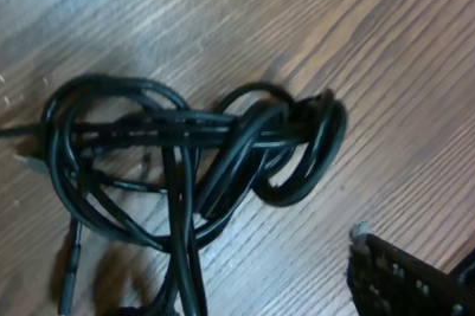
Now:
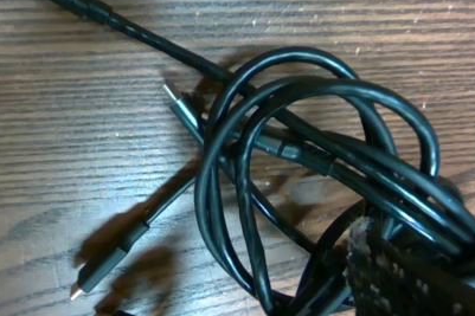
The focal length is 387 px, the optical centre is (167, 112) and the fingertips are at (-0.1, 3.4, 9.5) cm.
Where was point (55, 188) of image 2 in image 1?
[4, 262]
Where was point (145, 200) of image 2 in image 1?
[68, 231]
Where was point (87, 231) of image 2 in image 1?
[46, 277]
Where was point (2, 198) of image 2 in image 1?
out of view
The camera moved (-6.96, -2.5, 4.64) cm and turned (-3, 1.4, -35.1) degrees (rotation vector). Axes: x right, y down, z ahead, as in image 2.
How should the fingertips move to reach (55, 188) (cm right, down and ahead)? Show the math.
In image 1: (4, 262)
Lens distortion: small
With the camera's turn undone = (4, 262) rotated by (3, -1.4, 35.1) degrees = (-56, 119)
Disparity in x = -56 - 55 = -111 px
Pixels from centre = -56 - 167 = -223 px
Depth = (focal length * move right - pixels from centre * move ahead) / disparity = (387 * (-6.96) - (-223) * 4.64) / (-111) = (-2693.52 - (-1034.72)) / (-111) = -1658.8 / (-111) = 14.9 cm
Right of the camera = (x - centre x) * depth / focal length = (55 - 167) * 14.9 / 387 = -4.3 cm
Down from the camera = (y - centre y) * depth / focal length = (188 - 112) * 14.9 / 387 = 2.9 cm
From the fingertips = (right, down, depth) - fingertips = (-4.3, 2.9, 14.9) - (-0.1, 3.4, 9.5) = (-4.2, -0.5, 5.4) cm
Between the fingers? no
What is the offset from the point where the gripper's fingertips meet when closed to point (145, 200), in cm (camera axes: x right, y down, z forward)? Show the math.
In image 1: (68, 231)
Lens distortion: small
With the camera's turn undone = (68, 231) rotated by (3, -1.4, 35.1) degrees = (15, 131)
Disparity in x = 15 - 145 = -130 px
Pixels from centre = 15 - 167 = -152 px
Depth = (focal length * move right - pixels from centre * move ahead) / disparity = (387 * (-6.96) - (-152) * 4.64) / (-130) = (-2693.52 - (-705.28)) / (-130) = -1988.24 / (-130) = 15.3 cm
Right of the camera = (x - centre x) * depth / focal length = (145 - 167) * 15.3 / 387 = -0.9 cm
Down from the camera = (y - centre y) * depth / focal length = (200 - 112) * 15.3 / 387 = 3.5 cm
From the fingertips = (right, down, depth) - fingertips = (-0.9, 3.5, 15.3) - (-0.1, 3.4, 9.5) = (-0.8, 0.1, 5.8) cm
Between the fingers? no
